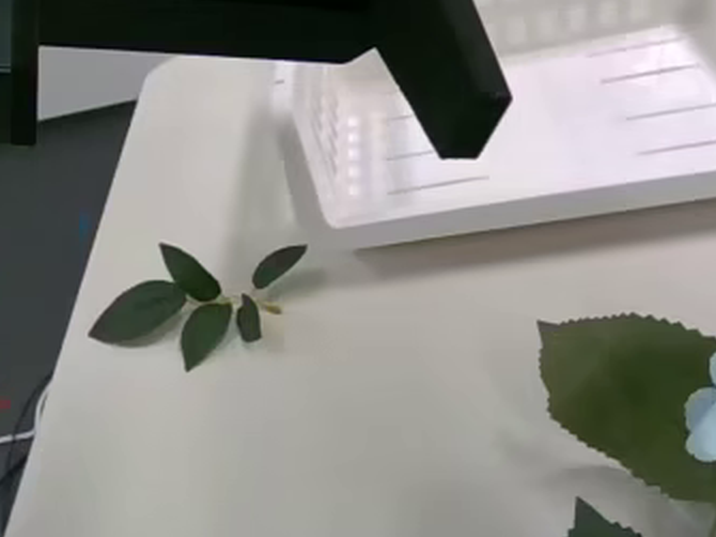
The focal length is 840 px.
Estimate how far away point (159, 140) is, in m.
0.807
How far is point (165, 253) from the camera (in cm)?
60.7
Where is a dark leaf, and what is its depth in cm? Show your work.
Position in the image: (137, 311)
Opposite edges: (100, 341), (176, 284)
Span in the image = √((176 − 100)² + (341 − 284)²) = 95 px
Real span ≈ 6.6 cm
Depth = focal length × real span ÷ span in the image = 840 × 6.6 ÷ 95 = 58.4 cm
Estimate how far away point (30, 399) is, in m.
1.666
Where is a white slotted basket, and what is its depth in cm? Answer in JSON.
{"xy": [635, 54], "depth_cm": 69.0}
